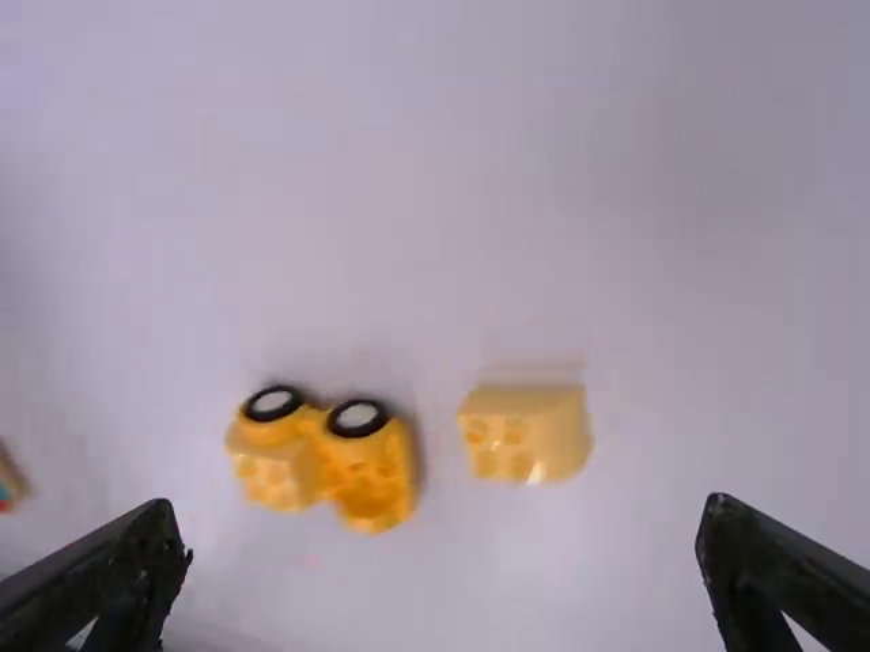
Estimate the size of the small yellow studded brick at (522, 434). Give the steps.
Actual size ≈ 5.0 cm
Edges: (464, 434), (589, 434)
Size in the image = 589 − 464 = 125 px
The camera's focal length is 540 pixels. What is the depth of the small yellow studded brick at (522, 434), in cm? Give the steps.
Distance = focal length × actual size / size in the image = 540 × 5.0 / 125 = 21.6 cm
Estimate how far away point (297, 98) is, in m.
0.197
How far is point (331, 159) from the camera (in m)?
0.203
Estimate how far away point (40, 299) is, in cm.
31.8
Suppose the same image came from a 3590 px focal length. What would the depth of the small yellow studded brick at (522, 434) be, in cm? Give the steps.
Distance = focal length × actual size / size in the image = 3590 × 5.0 / 125 = 143.6 cm
